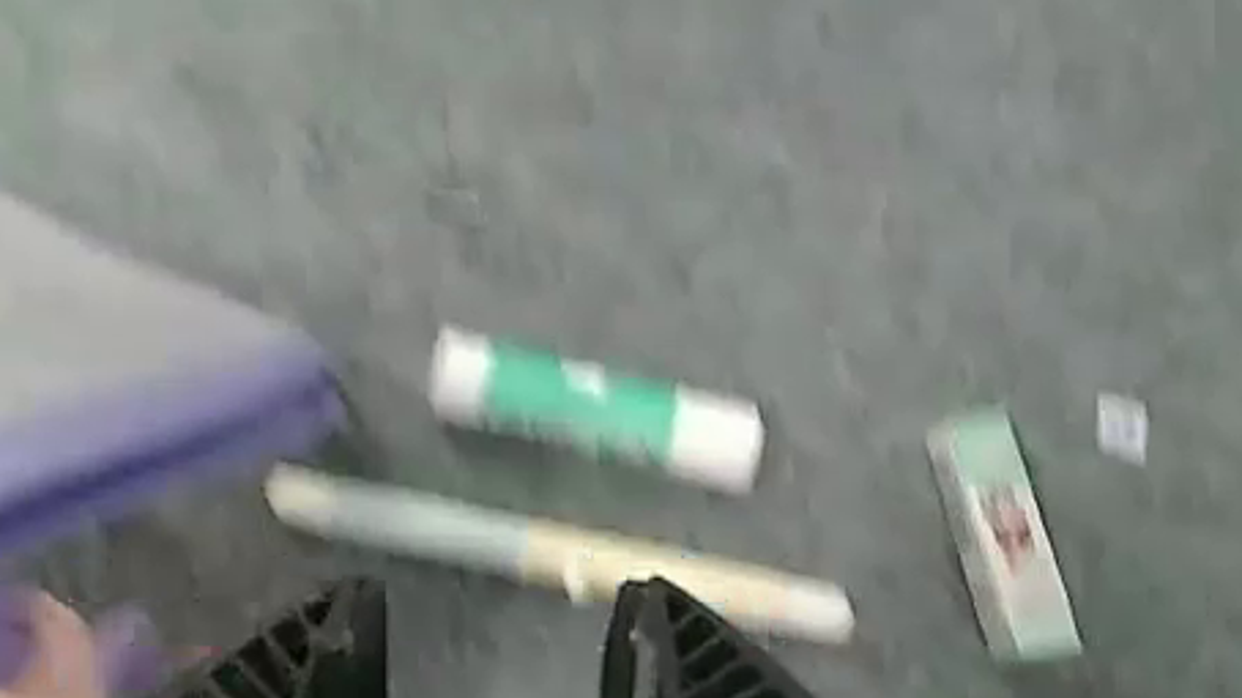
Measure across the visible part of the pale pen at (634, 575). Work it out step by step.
Real size ≈ 14.9 cm
Opposite edges: (265, 495), (856, 623)
Size in the image = √((856 - 265)² + (623 - 495)²) = 605 px
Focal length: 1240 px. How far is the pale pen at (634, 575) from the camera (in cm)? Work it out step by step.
Depth = focal length · real size / size in the image = 1240 · 14.9 / 605 = 30.5 cm
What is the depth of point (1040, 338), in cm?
32.6
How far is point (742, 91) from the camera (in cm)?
35.1
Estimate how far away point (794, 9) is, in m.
0.359
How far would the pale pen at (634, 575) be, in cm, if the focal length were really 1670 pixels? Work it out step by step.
Depth = focal length · real size / size in the image = 1670 · 14.9 / 605 = 41.1 cm
